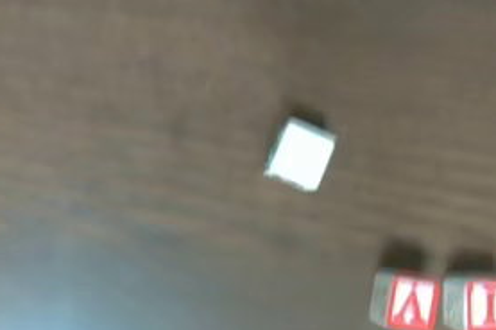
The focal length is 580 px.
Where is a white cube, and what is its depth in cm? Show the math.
Position in the image: (303, 149)
Opposite edges: (290, 181), (313, 126)
Apparent size = √((313 - 290)² + (181 - 126)²) = 60 px
Real size ≈ 3.4 cm
Distance from the camera = focal length × real size / apparent size = 580 × 3.4 / 60 = 32.9 cm
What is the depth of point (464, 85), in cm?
38.1
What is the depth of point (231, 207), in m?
0.368
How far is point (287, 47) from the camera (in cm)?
37.2
